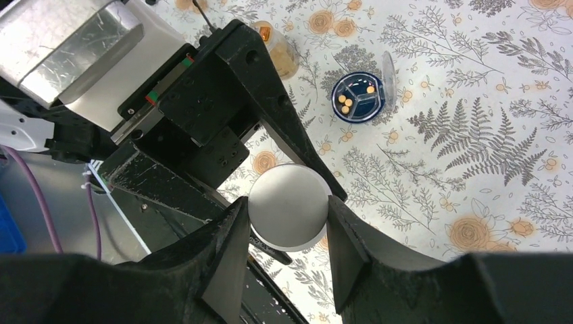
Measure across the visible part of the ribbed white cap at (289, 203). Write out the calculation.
Physical span ≈ 4.2 cm
Edges: (282, 251), (295, 164)
Apparent span = √((295 − 282)² + (251 − 164)²) = 88 px
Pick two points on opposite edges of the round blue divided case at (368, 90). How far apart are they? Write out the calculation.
Physical span ≈ 9.5 cm
Edges: (334, 111), (394, 75)
Apparent span = √((394 − 334)² + (111 − 75)²) = 70 px
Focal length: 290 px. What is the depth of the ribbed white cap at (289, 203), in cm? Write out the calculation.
Depth = focal length × physical span ÷ apparent span = 290 × 4.2 ÷ 88 = 13.8 cm
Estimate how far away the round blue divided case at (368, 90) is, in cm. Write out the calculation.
Depth = focal length × physical span ÷ apparent span = 290 × 9.5 ÷ 70 = 39.4 cm
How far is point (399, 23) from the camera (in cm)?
41.5
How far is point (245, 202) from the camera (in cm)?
13.0
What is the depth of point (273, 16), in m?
0.48
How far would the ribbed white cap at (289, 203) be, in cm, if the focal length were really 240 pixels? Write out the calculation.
Depth = focal length × physical span ÷ apparent span = 240 × 4.2 ÷ 88 = 11.5 cm
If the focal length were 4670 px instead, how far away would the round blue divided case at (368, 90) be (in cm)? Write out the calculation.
Depth = focal length × physical span ÷ apparent span = 4670 × 9.5 ÷ 70 = 633.8 cm
